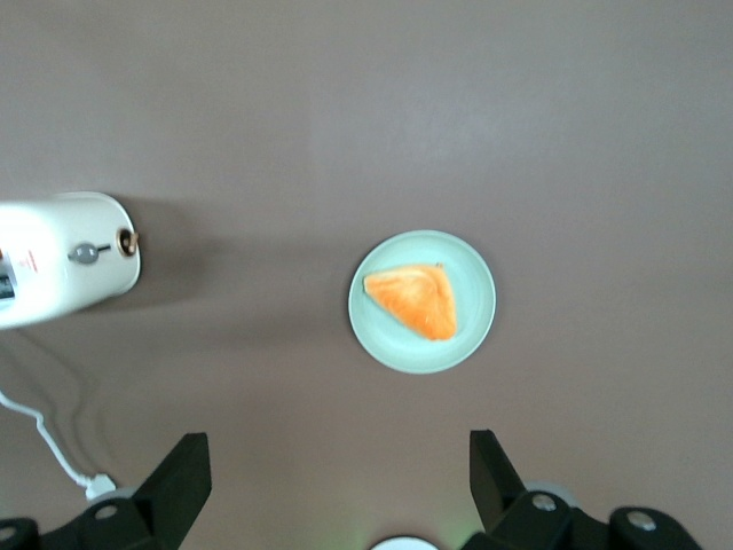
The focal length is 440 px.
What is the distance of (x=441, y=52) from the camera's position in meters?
0.55

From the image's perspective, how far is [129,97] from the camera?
0.56m

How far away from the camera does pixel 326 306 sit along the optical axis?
24.50 inches

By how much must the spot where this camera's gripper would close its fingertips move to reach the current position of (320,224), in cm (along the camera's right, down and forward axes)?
(-6.0, -12.4, 44.3)

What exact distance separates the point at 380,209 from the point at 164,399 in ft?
1.39

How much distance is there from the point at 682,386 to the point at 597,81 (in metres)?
0.46

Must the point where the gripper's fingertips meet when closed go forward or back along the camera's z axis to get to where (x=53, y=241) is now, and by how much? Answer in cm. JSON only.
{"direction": "forward", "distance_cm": 28.7}

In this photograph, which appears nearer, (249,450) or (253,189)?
(253,189)

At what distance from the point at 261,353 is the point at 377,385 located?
0.573ft

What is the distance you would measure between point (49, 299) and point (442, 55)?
530 mm

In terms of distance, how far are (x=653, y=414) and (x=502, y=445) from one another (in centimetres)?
23.5

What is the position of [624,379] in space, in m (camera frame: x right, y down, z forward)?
(0.378, 0.155, 0.654)

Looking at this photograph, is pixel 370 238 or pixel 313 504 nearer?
pixel 370 238

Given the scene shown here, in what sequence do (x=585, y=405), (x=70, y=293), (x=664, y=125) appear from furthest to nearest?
(x=585, y=405), (x=664, y=125), (x=70, y=293)

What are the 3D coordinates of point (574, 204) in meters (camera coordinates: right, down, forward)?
(0.276, -0.097, 0.597)

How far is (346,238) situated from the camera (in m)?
0.60

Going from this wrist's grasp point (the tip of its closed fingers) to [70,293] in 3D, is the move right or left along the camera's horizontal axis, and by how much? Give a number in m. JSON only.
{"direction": "left", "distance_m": 0.308}

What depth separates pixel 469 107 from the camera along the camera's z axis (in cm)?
56.8

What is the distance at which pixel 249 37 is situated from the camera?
1.795ft

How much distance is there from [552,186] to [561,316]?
186 millimetres

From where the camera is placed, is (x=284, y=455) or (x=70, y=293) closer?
(x=70, y=293)

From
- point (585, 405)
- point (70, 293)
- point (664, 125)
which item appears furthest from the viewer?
point (585, 405)

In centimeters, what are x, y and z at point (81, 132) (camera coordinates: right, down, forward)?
(-37.6, -18.7, 56.8)

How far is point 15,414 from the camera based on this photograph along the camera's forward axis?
2.135ft

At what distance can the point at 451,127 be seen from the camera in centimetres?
57.3

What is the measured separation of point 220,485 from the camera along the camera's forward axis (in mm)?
682

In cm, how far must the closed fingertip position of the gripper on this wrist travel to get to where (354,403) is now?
51.9
